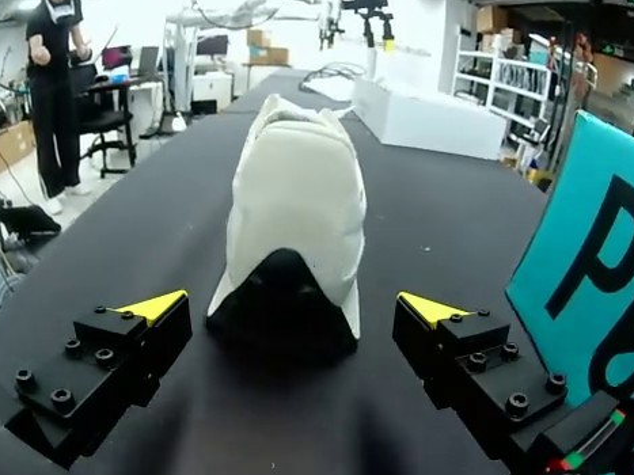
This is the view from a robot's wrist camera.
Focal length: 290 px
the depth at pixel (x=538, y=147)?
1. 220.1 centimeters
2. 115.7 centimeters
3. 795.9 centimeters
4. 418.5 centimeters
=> 1.
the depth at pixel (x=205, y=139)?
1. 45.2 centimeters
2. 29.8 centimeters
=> 1.
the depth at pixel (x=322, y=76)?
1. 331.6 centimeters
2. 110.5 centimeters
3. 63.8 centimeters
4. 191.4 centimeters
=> 2.
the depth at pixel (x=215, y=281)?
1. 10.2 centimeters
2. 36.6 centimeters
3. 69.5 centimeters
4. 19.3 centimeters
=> 4.
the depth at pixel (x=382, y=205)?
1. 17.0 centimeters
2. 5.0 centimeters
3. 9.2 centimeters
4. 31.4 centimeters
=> 4.
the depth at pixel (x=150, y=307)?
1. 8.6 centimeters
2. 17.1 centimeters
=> 1.
